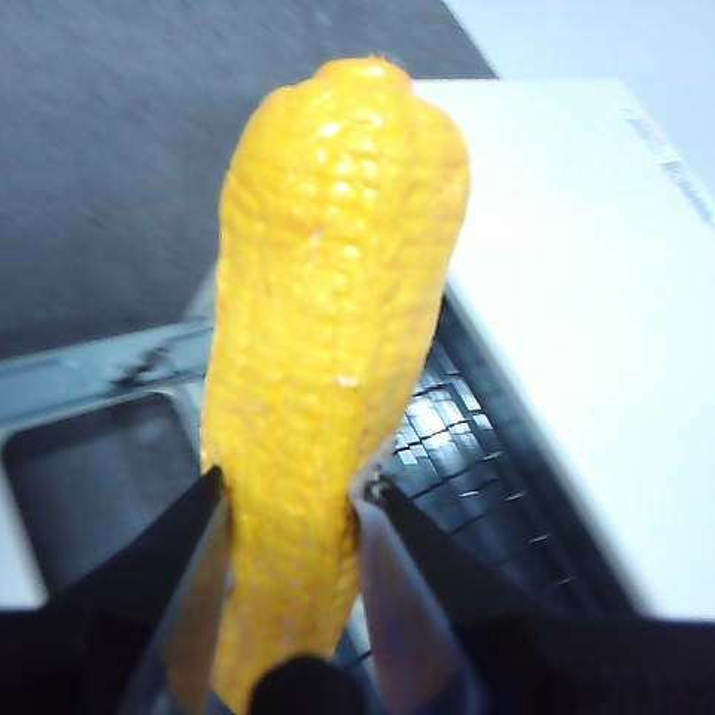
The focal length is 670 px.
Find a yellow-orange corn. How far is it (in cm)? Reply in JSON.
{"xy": [331, 341], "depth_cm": 10.4}
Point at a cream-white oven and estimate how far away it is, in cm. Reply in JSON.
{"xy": [581, 297], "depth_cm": 24.3}
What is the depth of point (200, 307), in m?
0.364
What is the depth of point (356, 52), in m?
0.643
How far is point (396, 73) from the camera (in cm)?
10.2
